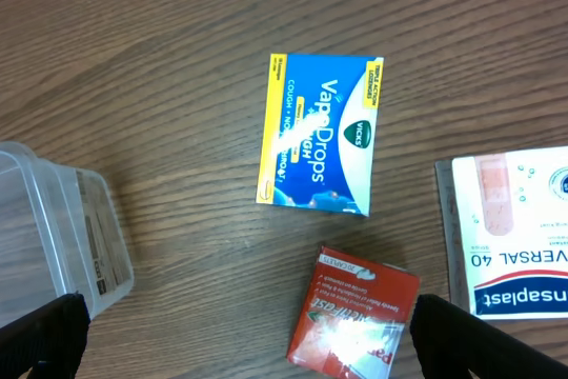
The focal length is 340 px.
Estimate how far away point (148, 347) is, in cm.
29.1
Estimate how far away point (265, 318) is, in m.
0.276
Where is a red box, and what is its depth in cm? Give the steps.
Location: (353, 310)
Edges: (304, 303), (400, 334)
Size in pixels = √((400 - 304)² + (334 - 303)²) = 101 px
Physical size ≈ 6.7 cm
Depth = focal length · physical size / size in pixels = 340 · 6.7 / 101 = 22.6 cm
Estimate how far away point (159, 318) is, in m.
0.290
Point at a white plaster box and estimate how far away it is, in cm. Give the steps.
Location: (521, 232)
Edges: (509, 151), (516, 319)
Size in pixels = √((516 - 509)² + (319 - 151)²) = 168 px
Physical size ≈ 10.6 cm
Depth = focal length · physical size / size in pixels = 340 · 10.6 / 168 = 21.5 cm
